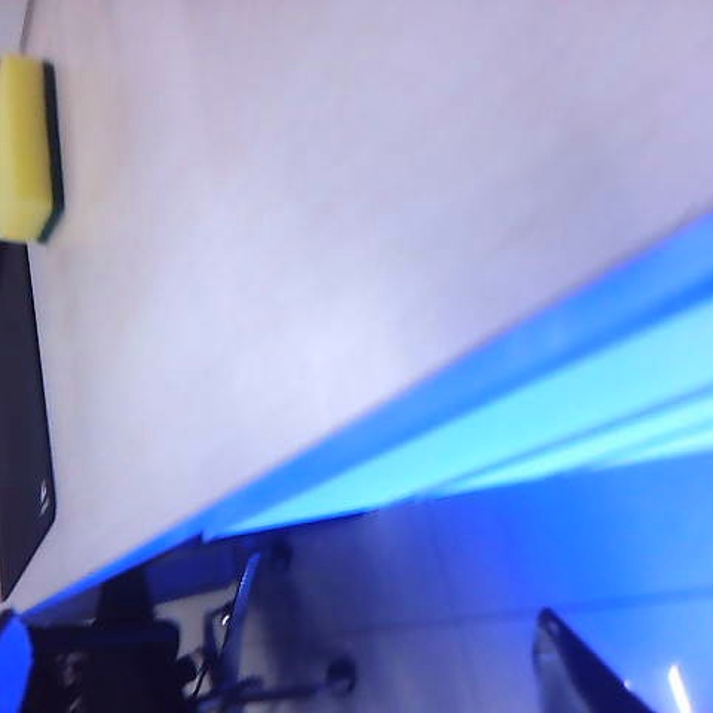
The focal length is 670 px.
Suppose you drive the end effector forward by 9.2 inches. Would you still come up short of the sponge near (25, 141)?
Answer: yes
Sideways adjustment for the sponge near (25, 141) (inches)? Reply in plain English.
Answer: Close to 7.9 inches left.
